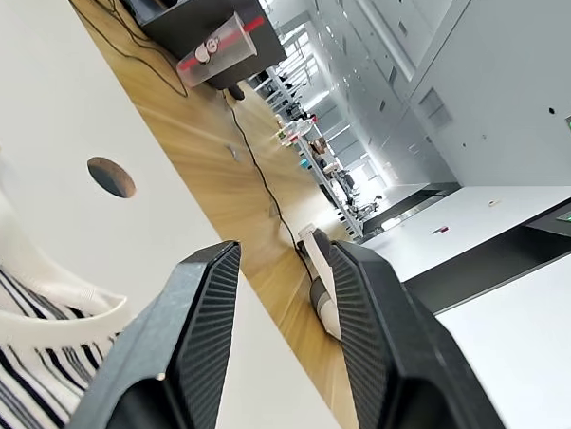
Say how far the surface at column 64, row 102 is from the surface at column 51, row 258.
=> 6.9 inches
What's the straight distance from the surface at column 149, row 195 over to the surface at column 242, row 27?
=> 17.9 inches
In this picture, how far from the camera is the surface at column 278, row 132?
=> 50.3 inches
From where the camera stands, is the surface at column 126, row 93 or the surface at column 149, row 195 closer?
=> the surface at column 149, row 195
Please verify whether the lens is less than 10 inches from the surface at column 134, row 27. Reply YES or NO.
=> NO
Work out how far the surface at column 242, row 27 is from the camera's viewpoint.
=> 23.6 inches
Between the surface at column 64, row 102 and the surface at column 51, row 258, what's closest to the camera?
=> the surface at column 51, row 258
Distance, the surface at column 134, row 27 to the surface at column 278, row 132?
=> 29.8 inches
